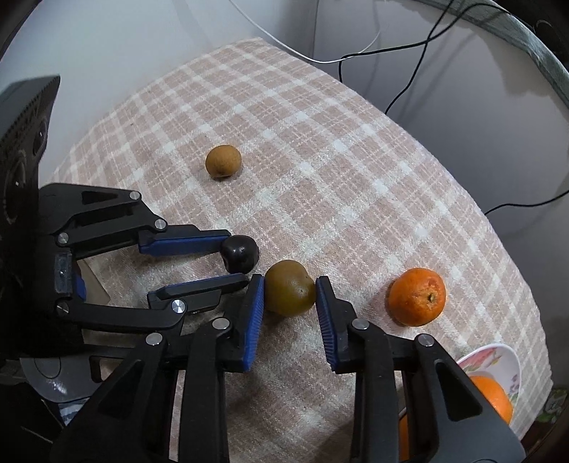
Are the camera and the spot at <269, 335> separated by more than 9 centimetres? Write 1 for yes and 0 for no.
1
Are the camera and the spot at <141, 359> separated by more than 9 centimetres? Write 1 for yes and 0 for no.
0
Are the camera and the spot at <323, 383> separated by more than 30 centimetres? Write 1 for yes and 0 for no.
0
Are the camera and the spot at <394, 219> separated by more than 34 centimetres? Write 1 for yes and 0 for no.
0
